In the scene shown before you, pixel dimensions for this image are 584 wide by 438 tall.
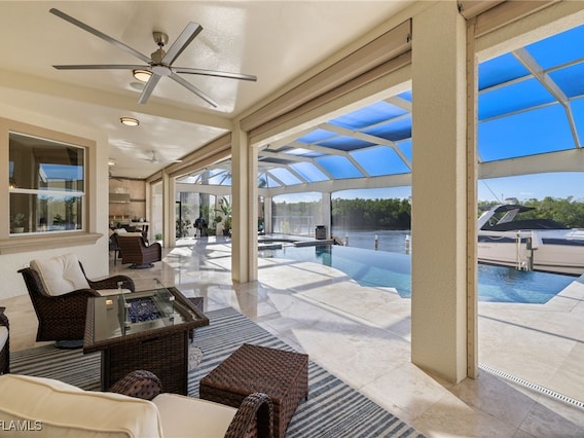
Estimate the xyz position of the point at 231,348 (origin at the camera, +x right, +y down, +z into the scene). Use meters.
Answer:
(-0.64, 1.39, 3.00)

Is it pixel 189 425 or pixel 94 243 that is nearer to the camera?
pixel 189 425

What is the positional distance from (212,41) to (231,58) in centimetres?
37

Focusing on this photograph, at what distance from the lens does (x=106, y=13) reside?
2792 millimetres

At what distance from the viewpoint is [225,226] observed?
16.6m

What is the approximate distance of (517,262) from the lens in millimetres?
8644

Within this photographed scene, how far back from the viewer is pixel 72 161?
604 cm

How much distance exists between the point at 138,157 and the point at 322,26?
784 centimetres

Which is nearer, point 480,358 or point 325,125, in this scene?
point 480,358

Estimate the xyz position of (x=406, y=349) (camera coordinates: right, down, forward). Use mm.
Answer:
(1233, 1396, 2929)

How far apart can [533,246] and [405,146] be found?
505 cm

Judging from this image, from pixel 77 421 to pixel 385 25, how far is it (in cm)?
367

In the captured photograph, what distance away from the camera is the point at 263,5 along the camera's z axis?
103 inches

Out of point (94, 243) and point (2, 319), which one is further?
point (94, 243)

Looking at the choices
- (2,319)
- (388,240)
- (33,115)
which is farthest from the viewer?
(388,240)

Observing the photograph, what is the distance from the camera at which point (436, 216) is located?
2481 mm

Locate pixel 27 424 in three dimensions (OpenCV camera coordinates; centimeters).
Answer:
(-72, 56, 78)

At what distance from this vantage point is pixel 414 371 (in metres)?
2.53

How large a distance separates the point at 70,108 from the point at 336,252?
8.97 m

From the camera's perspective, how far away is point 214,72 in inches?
121

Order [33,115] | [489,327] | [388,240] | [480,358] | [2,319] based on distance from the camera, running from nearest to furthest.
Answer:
[2,319] → [480,358] → [489,327] → [33,115] → [388,240]

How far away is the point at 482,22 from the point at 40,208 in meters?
7.45

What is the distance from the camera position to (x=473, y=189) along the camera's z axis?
2398mm
